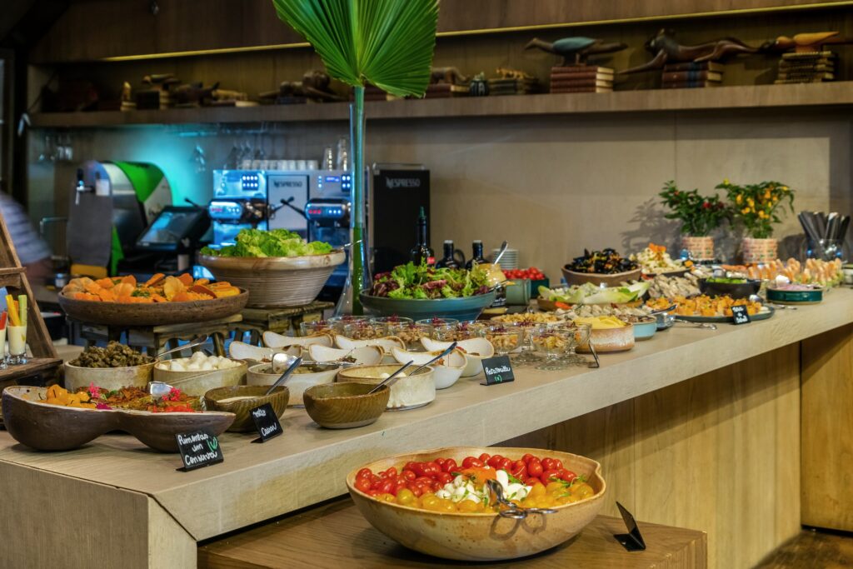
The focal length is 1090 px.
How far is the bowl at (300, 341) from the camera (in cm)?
266.0
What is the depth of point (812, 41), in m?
4.607
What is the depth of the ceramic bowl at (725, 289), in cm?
405.0
